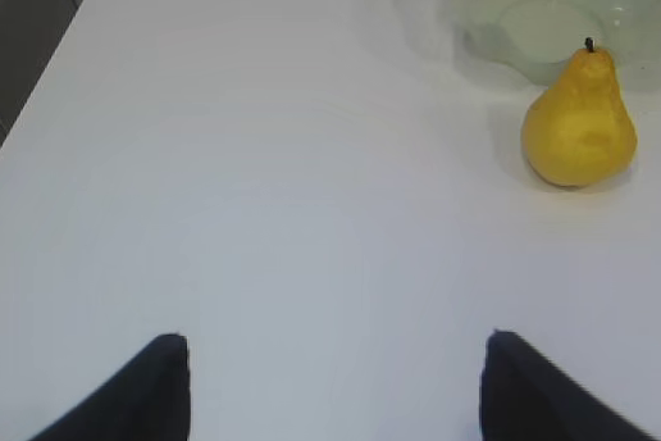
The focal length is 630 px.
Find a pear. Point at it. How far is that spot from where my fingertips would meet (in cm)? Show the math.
Where the fingertips would meet: pixel (334, 378), depth ≈ 12.0 cm
Pear: pixel (579, 123), depth ≈ 39.2 cm
Forward = object depth − fingertip depth = 39.2 − 12.0 = 27.2 cm
Right of the fingertips ≈ 15.7 cm
Down from the fingertips ≈ -8.7 cm
Total distance = √(forward² + right² + down²) = √(27.2² + 15.7² + (-8.7)²) = 32.6 cm
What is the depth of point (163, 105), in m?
0.503
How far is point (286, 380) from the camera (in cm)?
35.5
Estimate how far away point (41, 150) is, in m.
0.474
